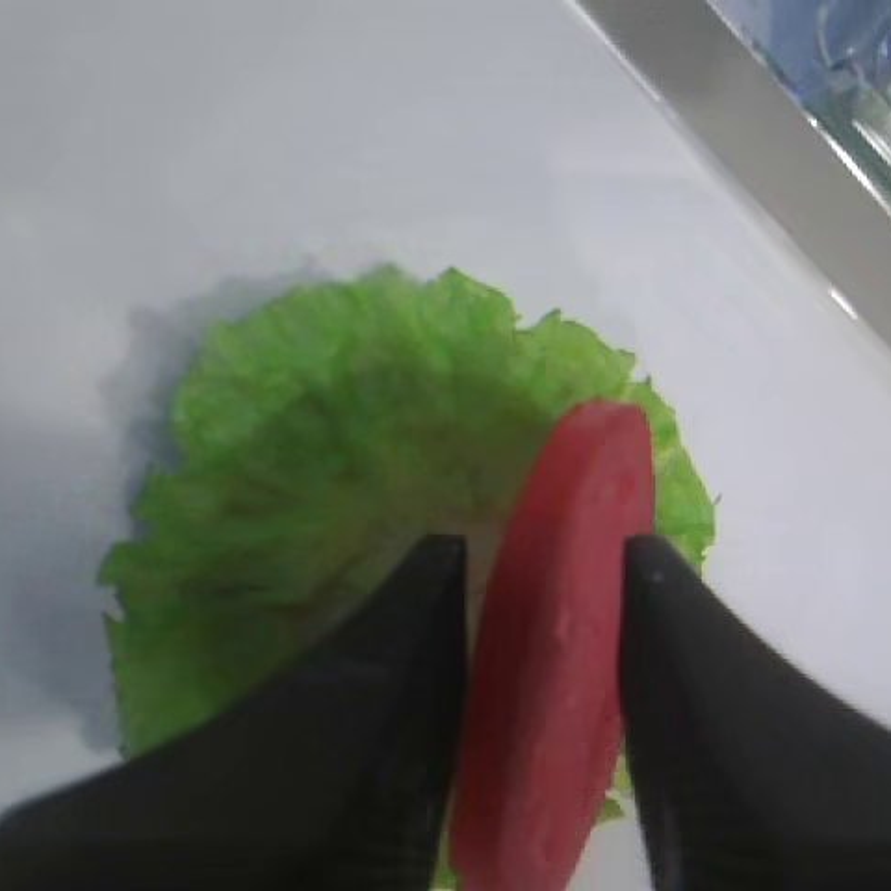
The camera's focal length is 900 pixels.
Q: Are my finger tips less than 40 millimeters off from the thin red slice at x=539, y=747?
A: Yes
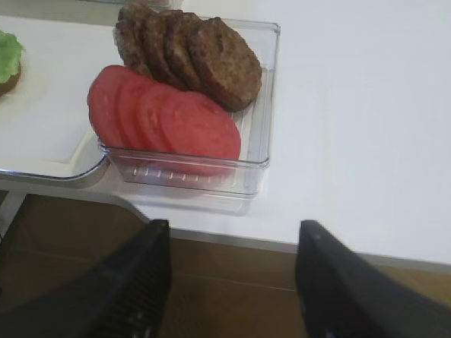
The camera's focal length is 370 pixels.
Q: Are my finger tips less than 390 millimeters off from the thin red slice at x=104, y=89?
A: Yes
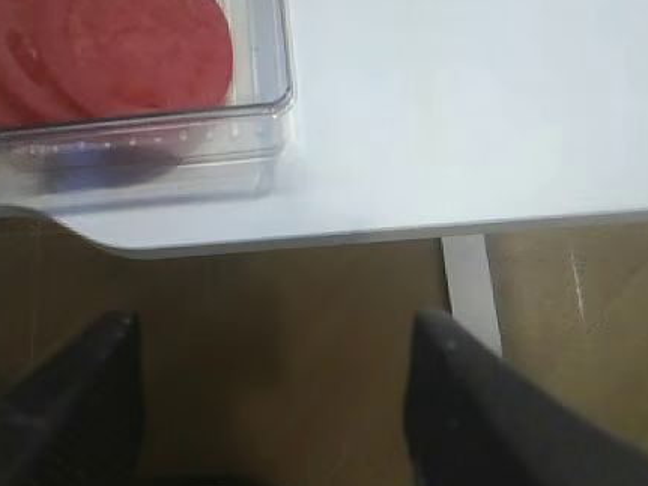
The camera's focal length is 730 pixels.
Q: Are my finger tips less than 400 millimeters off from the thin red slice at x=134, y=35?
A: Yes
